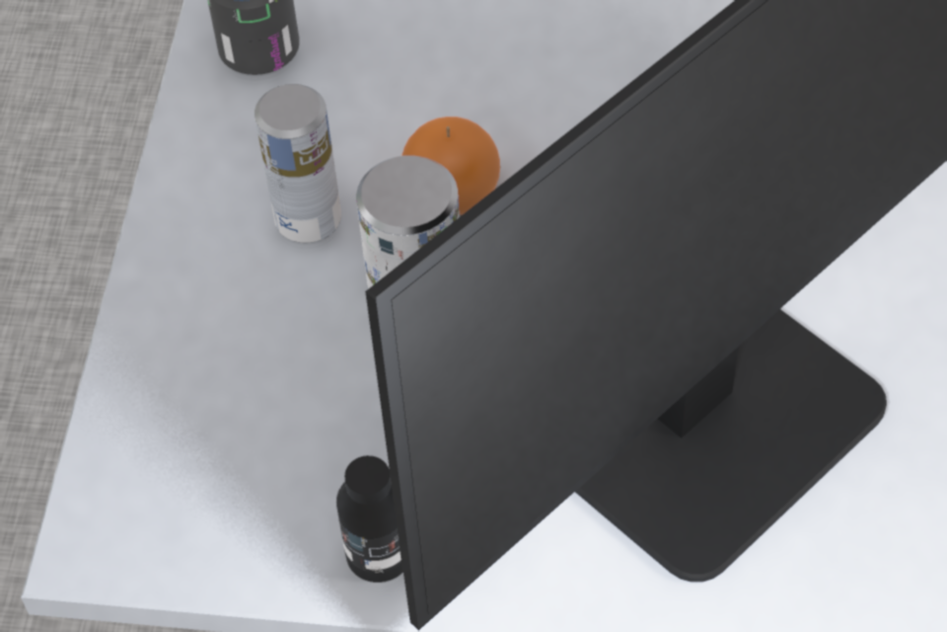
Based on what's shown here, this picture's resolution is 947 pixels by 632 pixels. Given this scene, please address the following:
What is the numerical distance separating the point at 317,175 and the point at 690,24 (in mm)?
380

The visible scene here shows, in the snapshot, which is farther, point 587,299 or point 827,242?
point 827,242

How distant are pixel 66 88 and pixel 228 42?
1.273 m

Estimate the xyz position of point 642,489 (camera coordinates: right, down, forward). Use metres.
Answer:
(0.120, 0.123, 1.391)

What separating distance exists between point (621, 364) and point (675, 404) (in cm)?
17.6

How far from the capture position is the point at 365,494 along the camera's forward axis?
1285mm

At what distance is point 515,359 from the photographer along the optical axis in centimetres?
110.4

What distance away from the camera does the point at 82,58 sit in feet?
9.366

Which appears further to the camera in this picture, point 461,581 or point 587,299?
point 461,581

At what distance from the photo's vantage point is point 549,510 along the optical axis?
1.282 meters

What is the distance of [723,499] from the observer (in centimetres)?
138.5

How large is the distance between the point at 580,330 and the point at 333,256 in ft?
1.400

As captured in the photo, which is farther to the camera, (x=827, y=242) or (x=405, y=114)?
(x=405, y=114)

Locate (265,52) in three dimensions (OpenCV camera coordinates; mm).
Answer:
(-171, -216, 1617)

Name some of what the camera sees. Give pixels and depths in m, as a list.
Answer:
- monitor [658,298]: 1.202 m

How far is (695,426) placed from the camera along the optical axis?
142.0 centimetres

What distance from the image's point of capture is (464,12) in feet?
5.505

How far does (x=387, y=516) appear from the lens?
1.305 m
